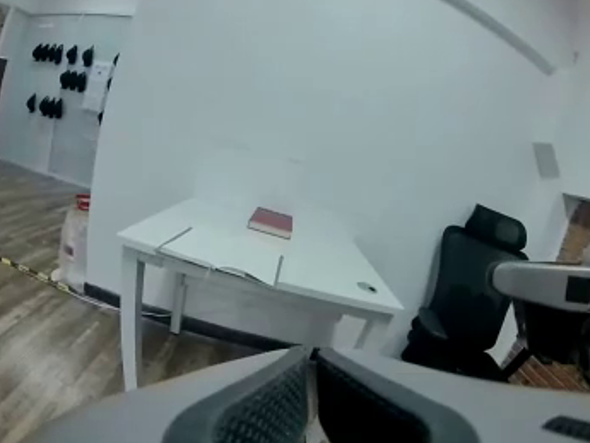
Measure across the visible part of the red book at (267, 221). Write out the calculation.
True span: about 16.7 cm
Opposite edges: (251, 217), (292, 228)
Apparent span = sqrt((292 - 251)^2 + (228 - 217)^2) = 42 px
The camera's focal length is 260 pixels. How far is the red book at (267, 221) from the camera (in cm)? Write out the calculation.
Depth = focal length * true span / apparent span = 260 * 16.7 / 42 = 103.4 cm
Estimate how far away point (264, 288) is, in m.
0.612
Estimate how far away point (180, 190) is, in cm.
112.0
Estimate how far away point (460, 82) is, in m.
1.082
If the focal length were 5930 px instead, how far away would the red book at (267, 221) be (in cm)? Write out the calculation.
Depth = focal length * true span / apparent span = 5930 * 16.7 / 42 = 2357.9 cm
